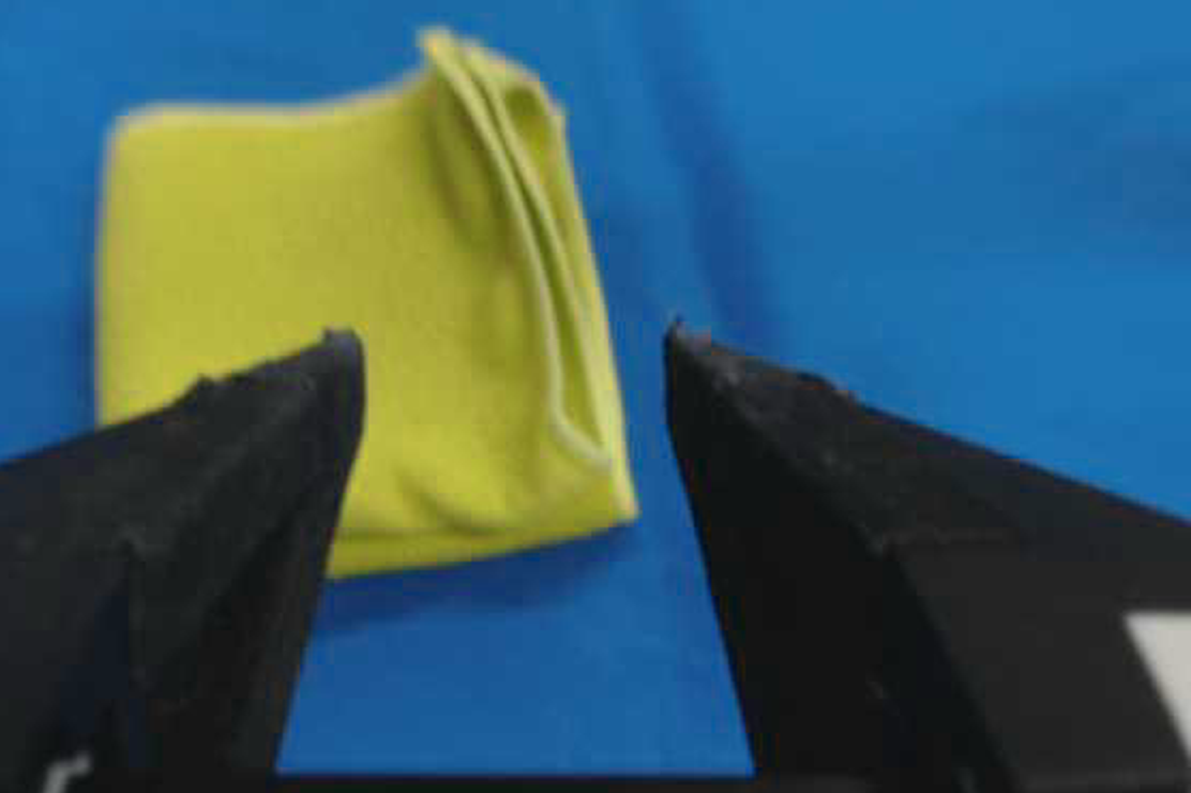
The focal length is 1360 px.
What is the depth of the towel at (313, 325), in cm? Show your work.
True span ≈ 14.0 cm
Endpoints: (96, 374), (594, 263)
Span in the image = √((594 - 96)² + (374 - 263)²) = 510 px
Distance = focal length × true span / span in the image = 1360 × 14.0 / 510 = 37.3 cm
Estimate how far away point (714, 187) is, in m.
0.411
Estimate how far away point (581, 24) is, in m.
0.450
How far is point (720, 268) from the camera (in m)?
0.396
